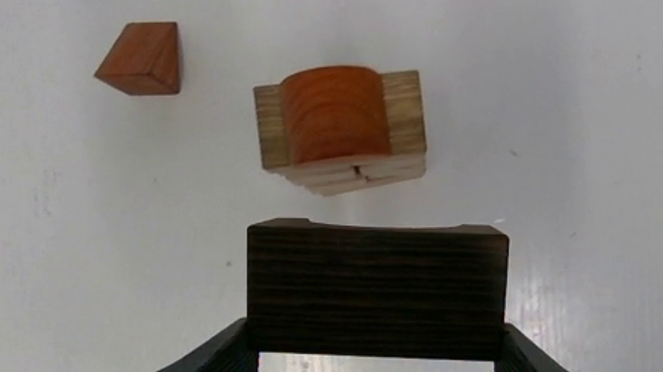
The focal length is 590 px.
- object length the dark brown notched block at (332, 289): 2.3 inches
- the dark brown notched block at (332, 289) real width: 1.2 inches
